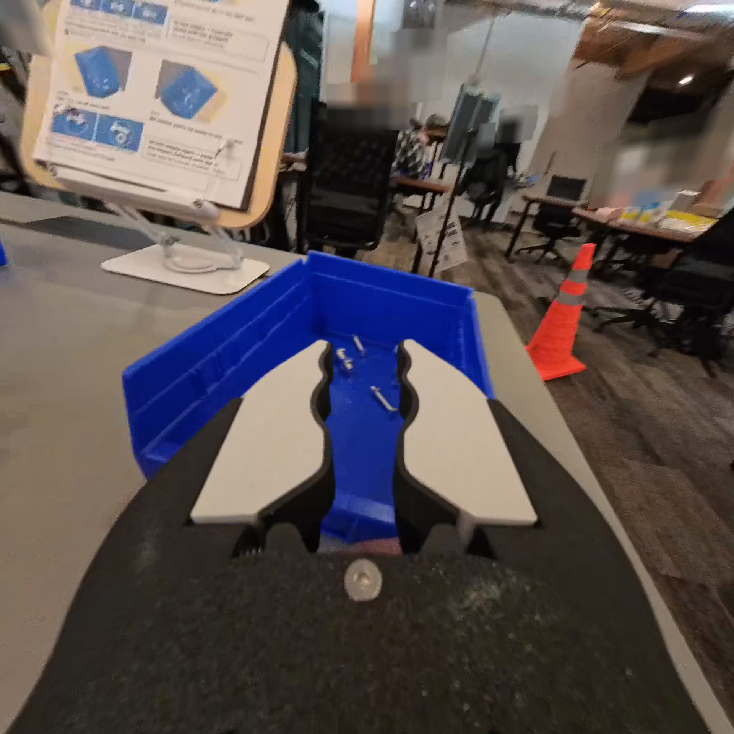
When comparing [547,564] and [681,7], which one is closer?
[547,564]

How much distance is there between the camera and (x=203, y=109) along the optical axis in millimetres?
388

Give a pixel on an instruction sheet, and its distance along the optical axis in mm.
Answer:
(159, 91), 389 mm

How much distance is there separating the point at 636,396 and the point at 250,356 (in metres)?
2.257

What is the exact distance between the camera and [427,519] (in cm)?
7.0

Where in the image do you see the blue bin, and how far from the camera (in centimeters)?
(222,357), 24.4 centimeters

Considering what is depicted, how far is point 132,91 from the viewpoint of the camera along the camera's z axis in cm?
39.0

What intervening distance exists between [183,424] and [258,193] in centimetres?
31.9

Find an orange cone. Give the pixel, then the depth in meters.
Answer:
(564, 322), 1.639 meters

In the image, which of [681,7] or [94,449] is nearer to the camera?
[94,449]

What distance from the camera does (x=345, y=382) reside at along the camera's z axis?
13.88 inches

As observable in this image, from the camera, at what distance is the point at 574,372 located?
1.782 metres

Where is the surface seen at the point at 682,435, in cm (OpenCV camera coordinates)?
(158.7, 34.6, 155.1)

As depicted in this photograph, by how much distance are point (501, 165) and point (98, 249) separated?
549.8cm

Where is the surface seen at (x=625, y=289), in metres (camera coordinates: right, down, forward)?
(3.065, -0.913, 3.649)

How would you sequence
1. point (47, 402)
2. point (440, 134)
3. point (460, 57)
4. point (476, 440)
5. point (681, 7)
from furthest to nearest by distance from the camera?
1. point (460, 57)
2. point (681, 7)
3. point (440, 134)
4. point (47, 402)
5. point (476, 440)

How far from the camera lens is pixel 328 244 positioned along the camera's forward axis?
1942mm

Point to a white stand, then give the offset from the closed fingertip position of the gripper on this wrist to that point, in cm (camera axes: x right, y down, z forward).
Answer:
[186,266], offset (-30.5, -16.1, 37.8)

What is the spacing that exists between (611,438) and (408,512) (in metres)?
1.815

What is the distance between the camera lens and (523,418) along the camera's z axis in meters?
0.352

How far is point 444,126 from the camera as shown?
125.52 inches
